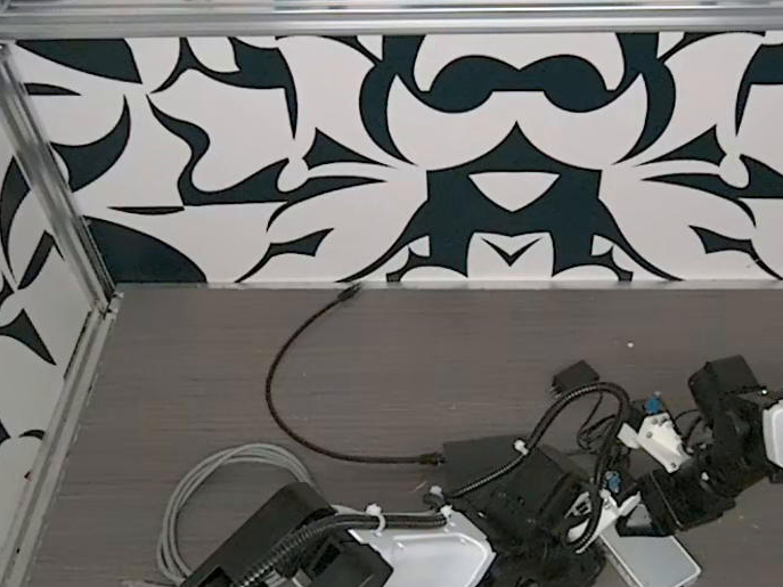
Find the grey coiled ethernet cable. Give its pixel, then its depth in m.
(189, 480), 1.016 m
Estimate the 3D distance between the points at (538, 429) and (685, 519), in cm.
20.9
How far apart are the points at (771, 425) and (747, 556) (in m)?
0.307
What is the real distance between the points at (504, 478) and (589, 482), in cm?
8.0
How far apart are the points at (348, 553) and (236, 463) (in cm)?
54.1
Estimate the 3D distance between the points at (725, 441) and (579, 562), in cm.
19.2
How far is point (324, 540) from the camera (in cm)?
57.1
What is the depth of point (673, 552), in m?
0.956
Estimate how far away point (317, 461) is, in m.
1.043
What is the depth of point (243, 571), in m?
0.540
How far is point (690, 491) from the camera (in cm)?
88.4
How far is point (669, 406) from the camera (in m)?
0.918
